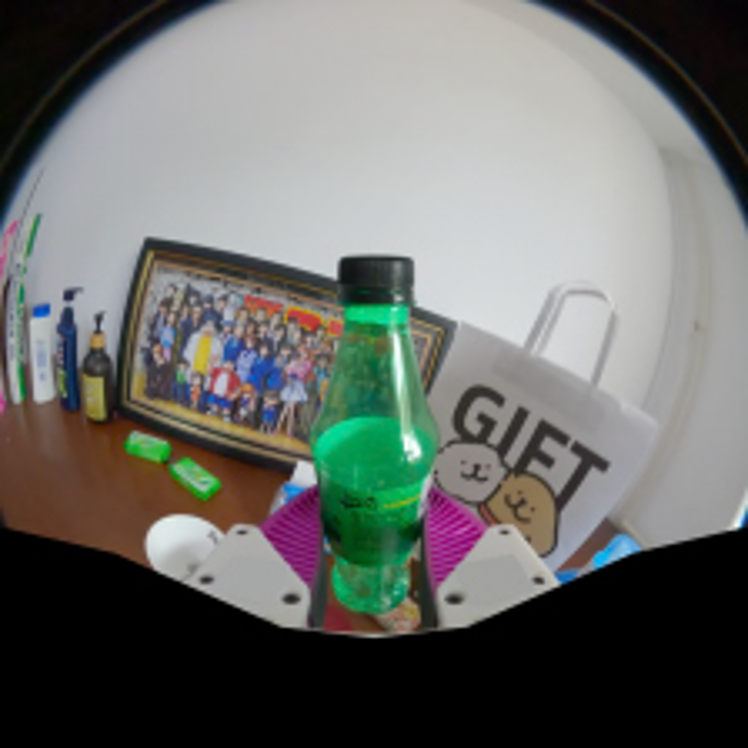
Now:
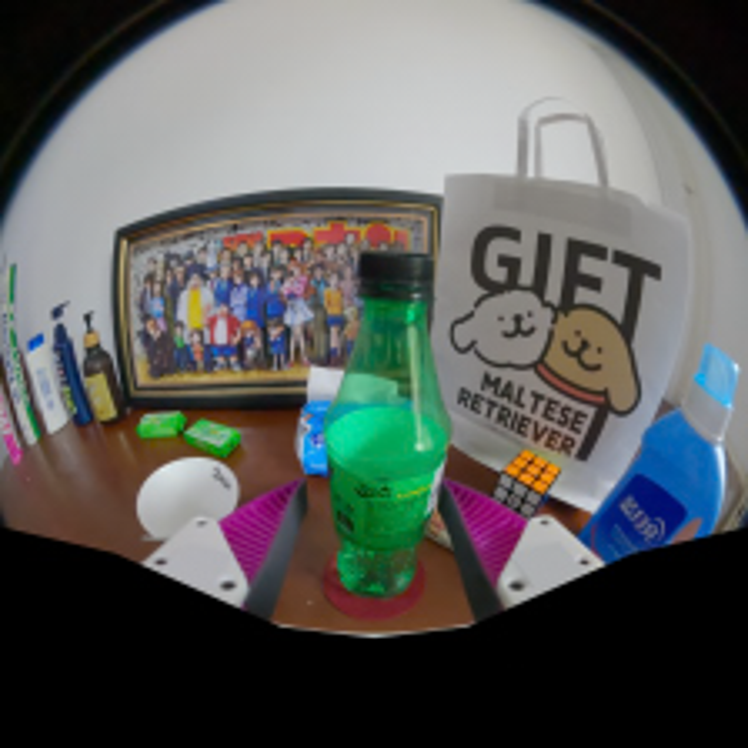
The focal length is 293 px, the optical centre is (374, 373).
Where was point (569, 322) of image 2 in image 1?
[516, 482]
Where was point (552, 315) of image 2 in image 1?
[505, 473]
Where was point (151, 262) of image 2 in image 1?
[172, 287]
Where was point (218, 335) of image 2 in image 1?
[218, 386]
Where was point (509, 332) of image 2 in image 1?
[466, 474]
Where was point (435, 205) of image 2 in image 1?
[444, 328]
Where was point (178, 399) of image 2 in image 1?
[166, 425]
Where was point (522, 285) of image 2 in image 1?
[489, 443]
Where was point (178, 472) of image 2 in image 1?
[180, 525]
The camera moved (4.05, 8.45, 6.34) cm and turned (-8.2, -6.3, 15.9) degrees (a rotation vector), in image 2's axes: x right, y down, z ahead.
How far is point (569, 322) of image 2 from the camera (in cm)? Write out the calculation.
Same point in image 1: (516, 482)
Lens distortion: too large to triangulate
Depth by eye ~ 24.0 cm
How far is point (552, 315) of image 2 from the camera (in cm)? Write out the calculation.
Same point in image 1: (505, 473)
Lens distortion: too large to triangulate
Depth by eye ~ 25.3 cm
